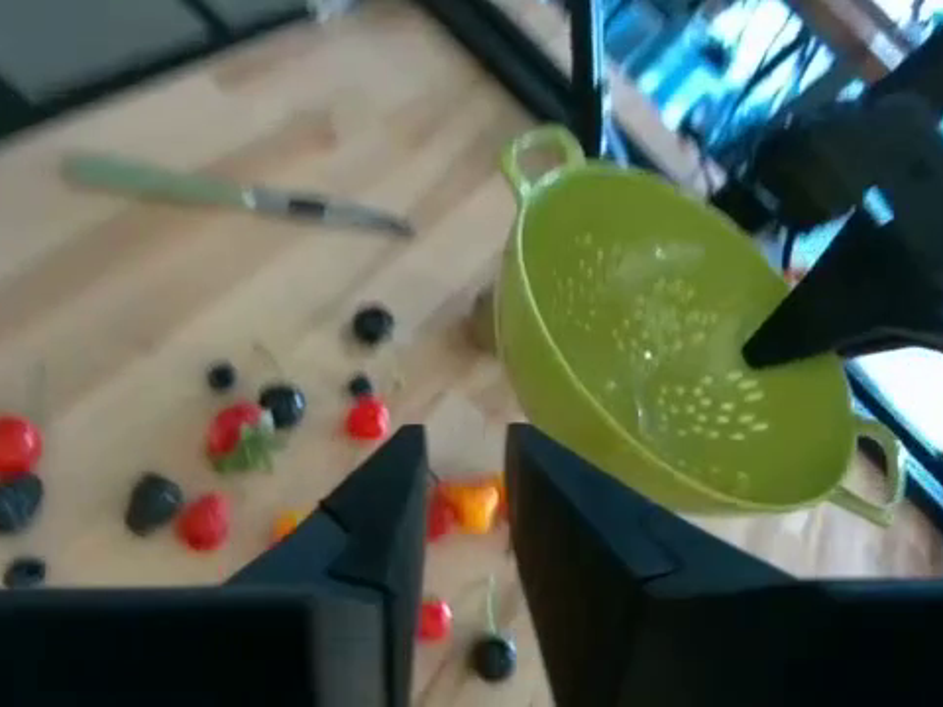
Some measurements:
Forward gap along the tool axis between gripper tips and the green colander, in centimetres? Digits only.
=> 18.3
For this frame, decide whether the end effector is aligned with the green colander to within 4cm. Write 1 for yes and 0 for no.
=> 0
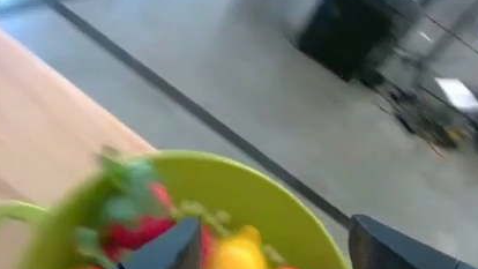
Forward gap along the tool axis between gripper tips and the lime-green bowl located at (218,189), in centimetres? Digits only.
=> 9.5
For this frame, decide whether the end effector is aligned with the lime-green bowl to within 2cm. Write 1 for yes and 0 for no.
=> 0
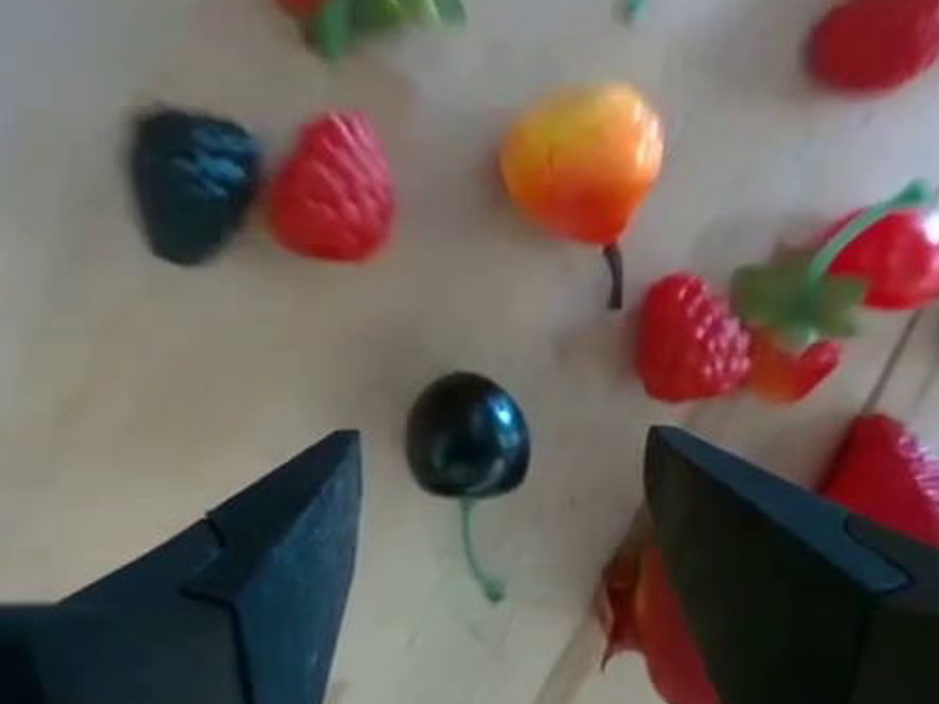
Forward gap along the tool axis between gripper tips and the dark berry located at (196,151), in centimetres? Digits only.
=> 2.3
